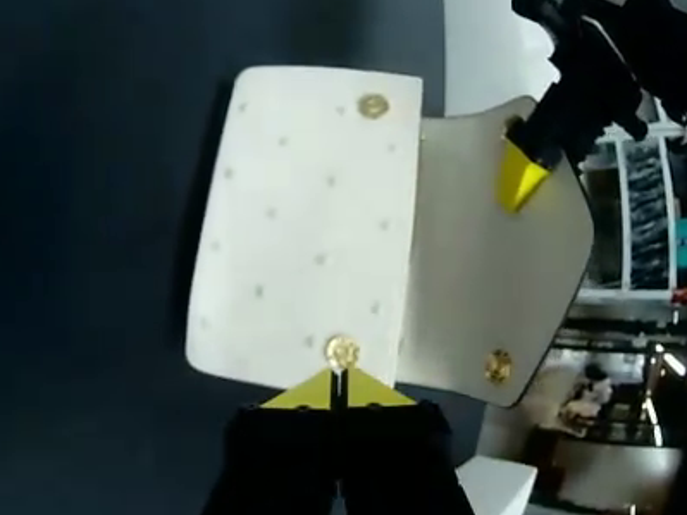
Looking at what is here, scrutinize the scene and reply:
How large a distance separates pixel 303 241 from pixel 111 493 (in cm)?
23.1

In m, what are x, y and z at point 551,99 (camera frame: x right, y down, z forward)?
(0.111, -0.082, 0.157)

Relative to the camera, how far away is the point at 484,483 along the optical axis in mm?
534

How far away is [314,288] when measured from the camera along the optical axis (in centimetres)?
19.4

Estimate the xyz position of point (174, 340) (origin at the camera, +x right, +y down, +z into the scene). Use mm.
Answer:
(-115, 58, 228)

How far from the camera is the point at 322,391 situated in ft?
0.309

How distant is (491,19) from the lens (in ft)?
1.484

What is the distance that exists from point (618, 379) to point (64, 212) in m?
4.203

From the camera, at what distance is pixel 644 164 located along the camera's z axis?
1.855 metres

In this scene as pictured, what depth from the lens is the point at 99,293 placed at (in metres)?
0.189

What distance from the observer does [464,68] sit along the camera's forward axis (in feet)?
1.583

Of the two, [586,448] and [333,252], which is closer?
[333,252]

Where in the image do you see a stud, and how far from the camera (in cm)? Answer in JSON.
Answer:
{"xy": [340, 352], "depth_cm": 18.7}

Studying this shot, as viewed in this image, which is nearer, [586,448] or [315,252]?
[315,252]

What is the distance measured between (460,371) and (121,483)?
0.817 feet

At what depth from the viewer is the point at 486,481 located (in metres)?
0.538

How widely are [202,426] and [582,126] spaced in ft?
1.056
